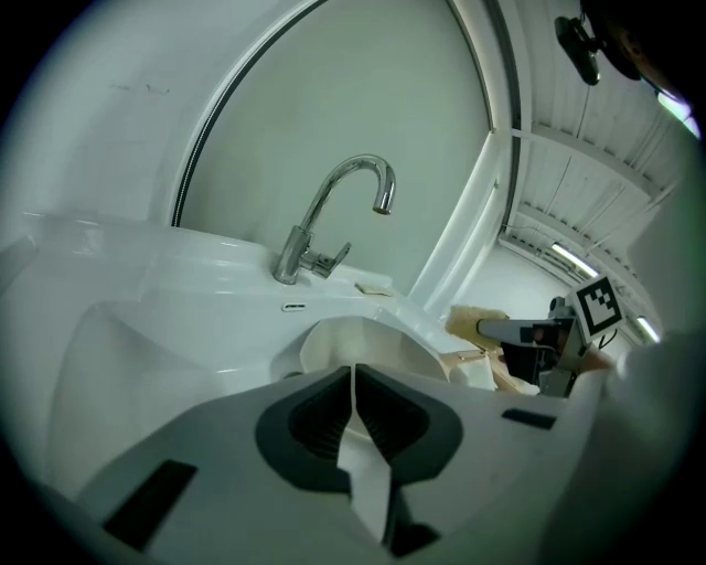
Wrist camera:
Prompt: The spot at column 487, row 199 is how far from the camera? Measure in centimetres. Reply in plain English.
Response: The spot at column 487, row 199 is at a depth of 125.2 centimetres.

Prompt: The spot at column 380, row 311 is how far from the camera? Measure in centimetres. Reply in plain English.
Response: The distance from the camera to the spot at column 380, row 311 is 50.0 centimetres.

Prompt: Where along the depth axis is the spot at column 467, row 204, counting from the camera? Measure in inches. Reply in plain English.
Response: The distance from the camera to the spot at column 467, row 204 is 49.7 inches.

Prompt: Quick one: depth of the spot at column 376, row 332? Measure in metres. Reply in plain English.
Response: Looking through the camera, the spot at column 376, row 332 is about 0.434 metres away.

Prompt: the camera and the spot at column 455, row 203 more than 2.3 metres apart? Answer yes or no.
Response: no

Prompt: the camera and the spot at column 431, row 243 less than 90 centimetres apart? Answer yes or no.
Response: no

